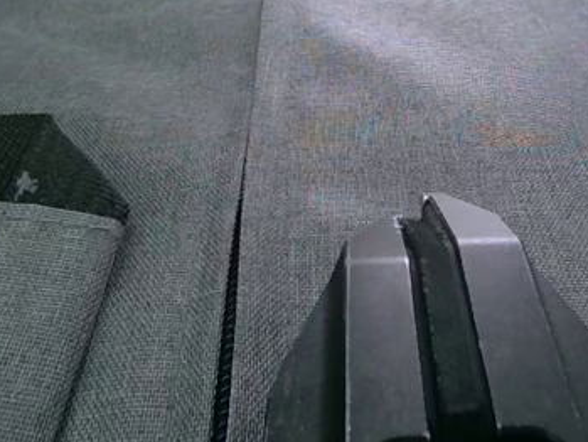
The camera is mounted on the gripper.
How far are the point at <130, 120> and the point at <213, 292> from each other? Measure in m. Around 0.059 m.
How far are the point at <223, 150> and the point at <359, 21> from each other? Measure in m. Around 0.064 m.
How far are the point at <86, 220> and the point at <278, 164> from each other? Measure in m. Around 0.037 m.
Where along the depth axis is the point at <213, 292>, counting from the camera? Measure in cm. 11.4 cm.
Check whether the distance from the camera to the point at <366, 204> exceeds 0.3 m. no
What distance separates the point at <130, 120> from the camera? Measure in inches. About 6.1 in from the camera.
